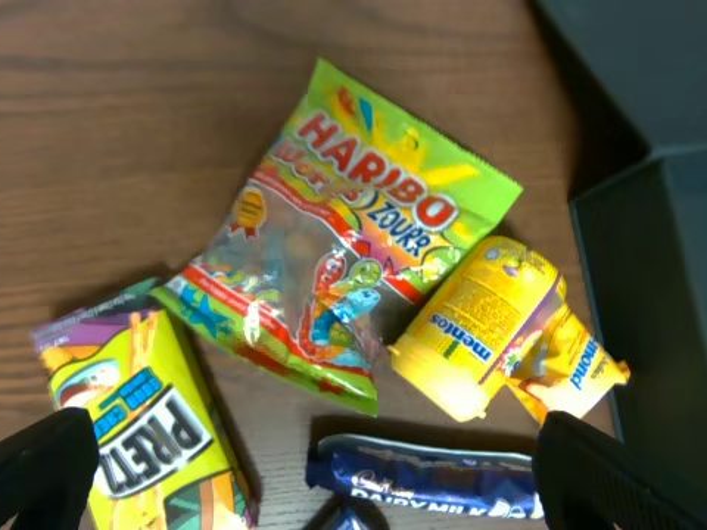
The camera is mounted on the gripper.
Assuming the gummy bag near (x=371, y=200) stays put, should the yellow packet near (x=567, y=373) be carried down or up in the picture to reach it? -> up
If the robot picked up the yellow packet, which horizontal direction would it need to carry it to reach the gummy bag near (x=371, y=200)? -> left
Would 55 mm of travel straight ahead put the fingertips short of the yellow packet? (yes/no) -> yes
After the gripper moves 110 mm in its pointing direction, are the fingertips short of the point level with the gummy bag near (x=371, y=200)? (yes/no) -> yes
